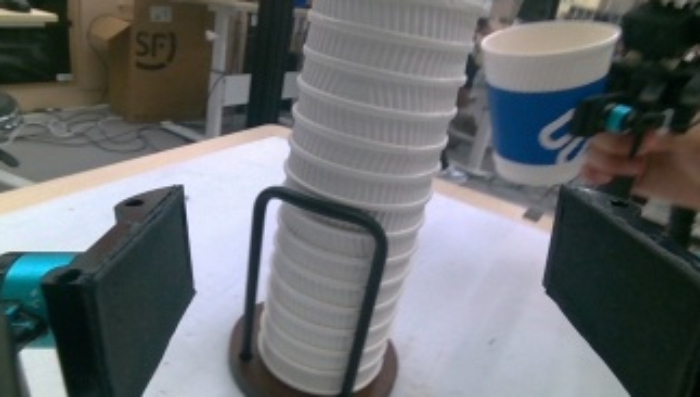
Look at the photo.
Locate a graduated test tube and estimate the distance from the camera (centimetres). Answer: There isn't a graduated test tube in this view.
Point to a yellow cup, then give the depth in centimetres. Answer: I can't find the yellow cup in this picture.
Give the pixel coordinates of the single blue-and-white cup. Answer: column 547, row 100
